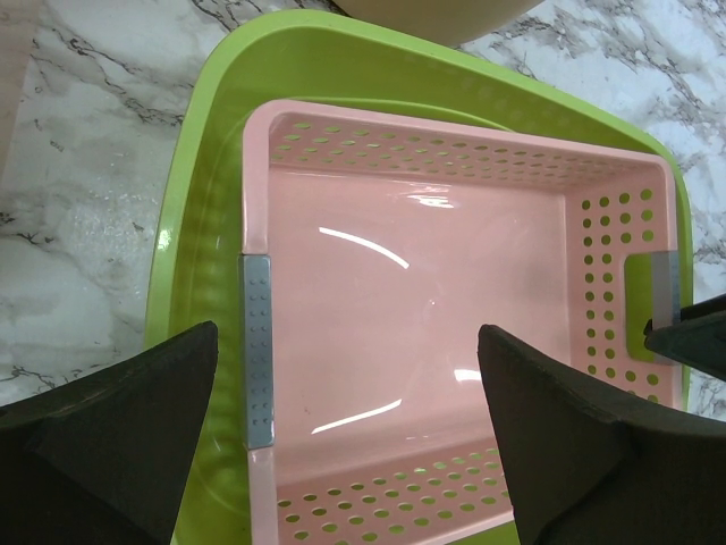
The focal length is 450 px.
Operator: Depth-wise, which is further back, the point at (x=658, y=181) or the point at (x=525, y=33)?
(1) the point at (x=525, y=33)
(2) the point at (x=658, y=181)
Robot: (1) the point at (x=525, y=33)
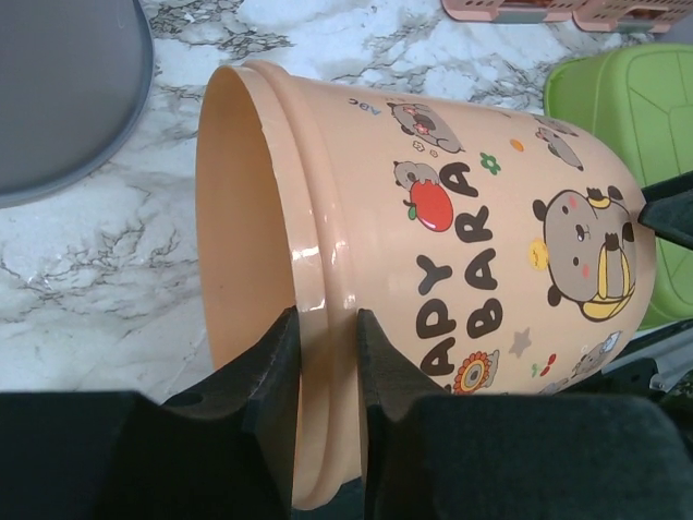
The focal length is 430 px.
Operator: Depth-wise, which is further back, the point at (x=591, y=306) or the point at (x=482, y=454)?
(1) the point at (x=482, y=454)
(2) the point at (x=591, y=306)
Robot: (2) the point at (x=591, y=306)
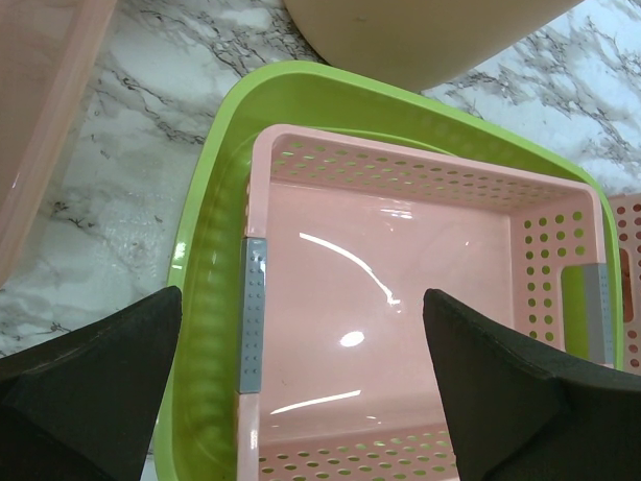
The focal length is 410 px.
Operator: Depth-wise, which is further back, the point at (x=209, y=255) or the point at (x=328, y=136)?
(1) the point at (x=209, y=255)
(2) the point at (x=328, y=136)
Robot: (1) the point at (x=209, y=255)
